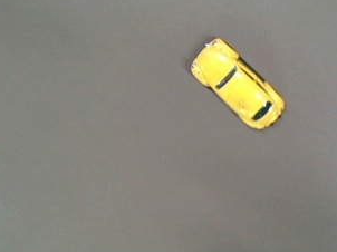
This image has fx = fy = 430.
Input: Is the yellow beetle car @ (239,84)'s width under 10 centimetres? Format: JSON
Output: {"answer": true}
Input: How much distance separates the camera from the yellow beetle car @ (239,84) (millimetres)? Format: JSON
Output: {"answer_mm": 431}
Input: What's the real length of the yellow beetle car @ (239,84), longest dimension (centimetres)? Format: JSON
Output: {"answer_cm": 10.7}
